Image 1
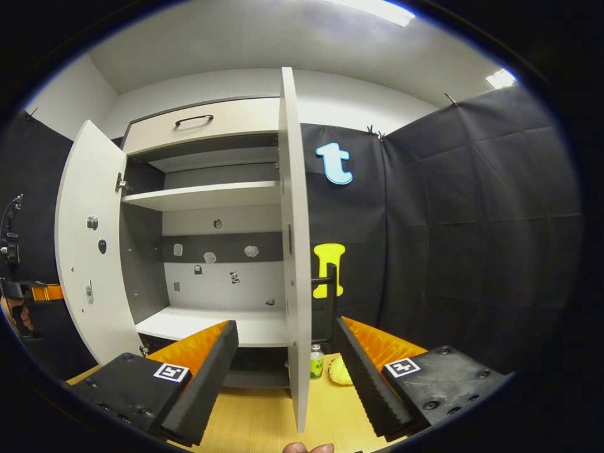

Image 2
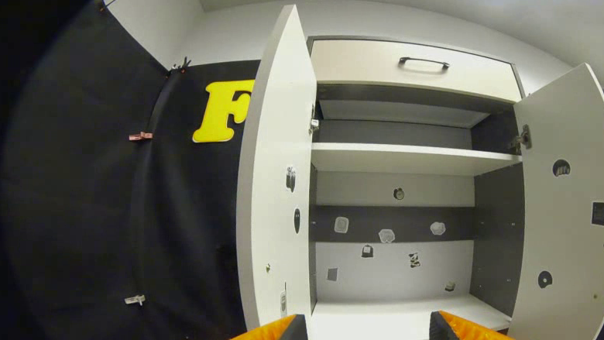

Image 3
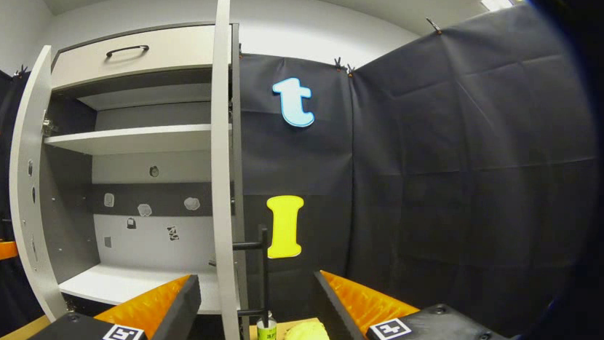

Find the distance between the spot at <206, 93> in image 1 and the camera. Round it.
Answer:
105 cm.
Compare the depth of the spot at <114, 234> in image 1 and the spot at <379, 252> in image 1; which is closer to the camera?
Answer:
The spot at <114, 234> in image 1, by the look of it.
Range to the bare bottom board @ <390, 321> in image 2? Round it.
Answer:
About 47 cm.
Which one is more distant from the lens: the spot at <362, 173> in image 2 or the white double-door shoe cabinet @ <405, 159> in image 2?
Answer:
It's the spot at <362, 173> in image 2.
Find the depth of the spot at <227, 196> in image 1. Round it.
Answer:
It's roughly 56 cm from the lens.
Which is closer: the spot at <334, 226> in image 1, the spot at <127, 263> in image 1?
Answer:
the spot at <127, 263> in image 1
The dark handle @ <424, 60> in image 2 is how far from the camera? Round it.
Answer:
Close to 47 cm.
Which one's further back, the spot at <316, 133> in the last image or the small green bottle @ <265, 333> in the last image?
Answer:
It would be the spot at <316, 133> in the last image.
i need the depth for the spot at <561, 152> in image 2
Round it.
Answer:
Its depth is about 25 cm.
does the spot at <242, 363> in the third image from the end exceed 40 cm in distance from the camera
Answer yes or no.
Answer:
Yes.
